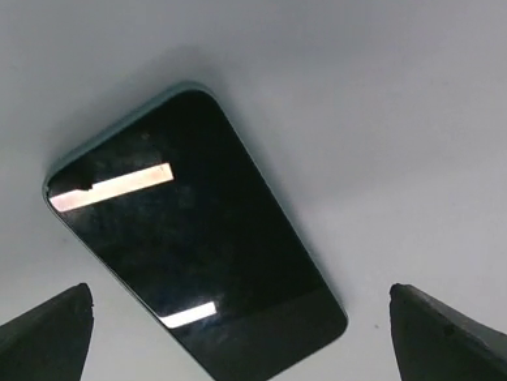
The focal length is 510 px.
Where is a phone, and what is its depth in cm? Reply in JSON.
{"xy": [166, 197], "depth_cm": 18.9}
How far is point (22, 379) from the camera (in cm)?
10.4
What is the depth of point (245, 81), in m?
0.182
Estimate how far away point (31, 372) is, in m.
0.109
